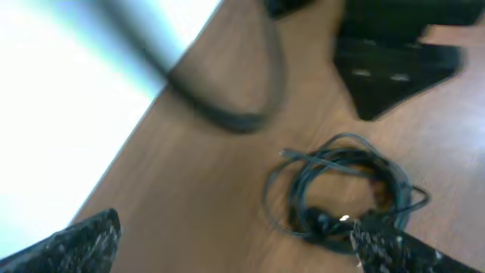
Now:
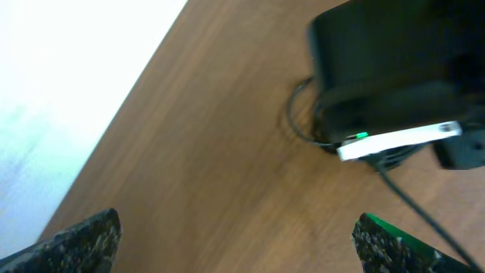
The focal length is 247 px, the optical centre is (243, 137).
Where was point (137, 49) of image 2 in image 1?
[109, 138]
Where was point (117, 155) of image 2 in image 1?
hidden
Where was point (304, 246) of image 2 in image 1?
out of view
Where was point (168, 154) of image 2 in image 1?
[139, 251]
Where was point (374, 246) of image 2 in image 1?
on the gripper
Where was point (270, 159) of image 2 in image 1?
[249, 254]
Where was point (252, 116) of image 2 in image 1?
[228, 206]
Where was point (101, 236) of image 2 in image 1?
on the gripper
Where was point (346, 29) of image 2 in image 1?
moved
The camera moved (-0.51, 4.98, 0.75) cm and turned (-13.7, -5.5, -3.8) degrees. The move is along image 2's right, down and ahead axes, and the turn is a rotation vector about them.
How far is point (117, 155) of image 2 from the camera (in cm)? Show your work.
In image 1: hidden, so can't triangulate
Depth by eye ~ 56.3 cm
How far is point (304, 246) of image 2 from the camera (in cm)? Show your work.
In image 1: out of view, so can't triangulate
Depth by eye ~ 33.6 cm
